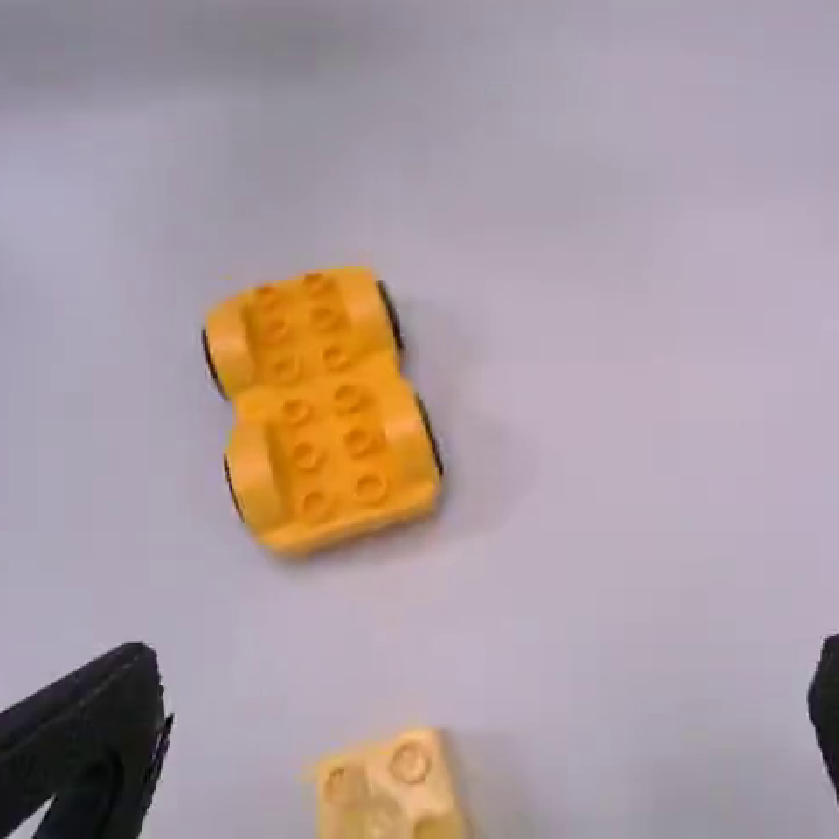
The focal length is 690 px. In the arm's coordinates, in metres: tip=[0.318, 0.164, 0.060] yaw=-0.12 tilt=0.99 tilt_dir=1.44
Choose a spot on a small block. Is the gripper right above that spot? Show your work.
Small block: at (390, 785)
Where the gripper would land: (490, 754)
Offset right in the picture ≈ -0.023 m
Offset up in the picture ≈ -0.009 m
Picture right, in the arm's axes = (cos(yaw), sin(yaw)) = (cos(-0.12), sin(-0.12)) = (0.993, -0.120)
Picture up, in the arm's axes = (-sin(yaw), cos(yaw)) = (0.120, 0.993)
Move = offset right · picture right + offset up · picture up = -0.023 · (0.993, -0.120) + (-0.009) · (0.120, 0.993) = (-0.024, -0.006) m
Target = tip + move = (0.318, 0.164) + (-0.024, -0.006) = (0.294, 0.158) m
Distance to move = √((-0.024)² + (-0.006)²) = 0.025 m
Lined up (within 0.02 m)? 0.025 ≥ 0.02, so no
